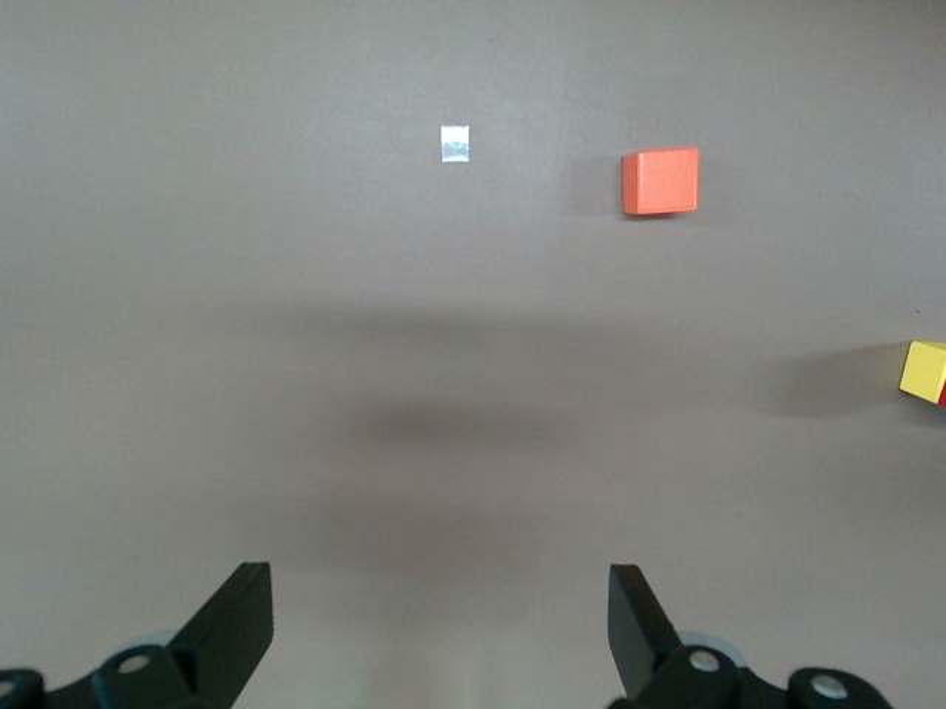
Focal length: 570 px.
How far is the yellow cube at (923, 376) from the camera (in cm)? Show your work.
Real size ≈ 5.3 cm
Edge pixels: (923, 341), (923, 398)
Size in pixels = 398 − 341 = 57 px
Distance = focal length × real size / size in pixels = 570 × 5.3 / 57 = 53.0 cm
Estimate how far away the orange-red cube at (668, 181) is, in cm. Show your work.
Real size ≈ 6.1 cm
Edge pixels: (623, 181), (698, 181)
Size in pixels = 698 − 623 = 75 px
Distance = focal length × real size / size in pixels = 570 × 6.1 / 75 = 46.4 cm
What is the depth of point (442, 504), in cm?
58.7
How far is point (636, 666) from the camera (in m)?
0.12
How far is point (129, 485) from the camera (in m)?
0.57
